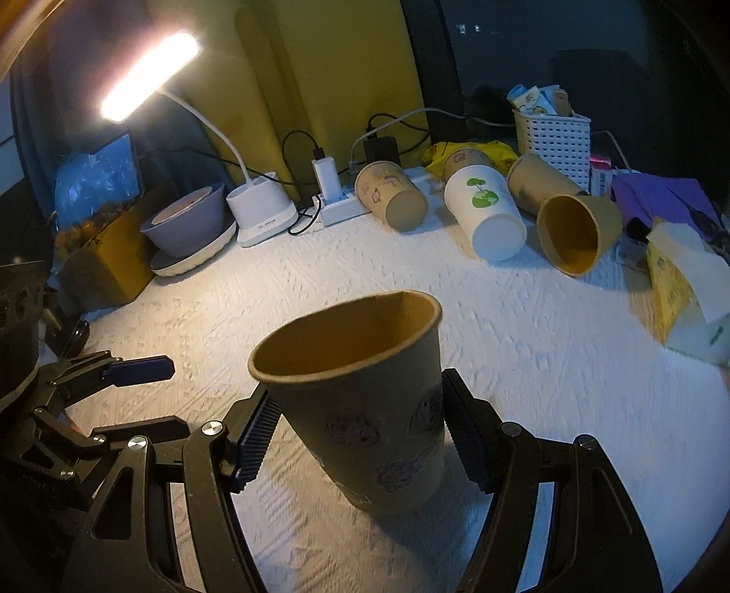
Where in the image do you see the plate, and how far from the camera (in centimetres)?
x=195, y=261, 36.1 centimeters

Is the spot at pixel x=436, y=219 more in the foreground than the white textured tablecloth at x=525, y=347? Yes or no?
No.

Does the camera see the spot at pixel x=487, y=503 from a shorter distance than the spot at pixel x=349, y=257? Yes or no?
Yes.

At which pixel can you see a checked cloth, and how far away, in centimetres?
This image doesn't seem to have a checked cloth in it.

